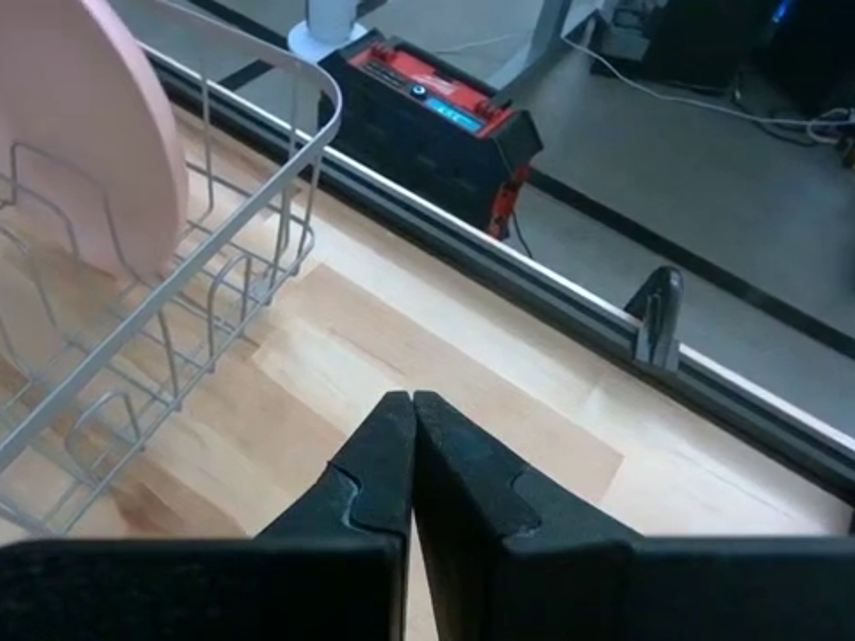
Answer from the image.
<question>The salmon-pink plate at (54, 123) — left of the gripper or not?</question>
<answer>yes</answer>
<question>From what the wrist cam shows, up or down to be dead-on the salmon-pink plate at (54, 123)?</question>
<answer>up</answer>
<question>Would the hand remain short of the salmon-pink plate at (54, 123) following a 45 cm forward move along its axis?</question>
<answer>no</answer>
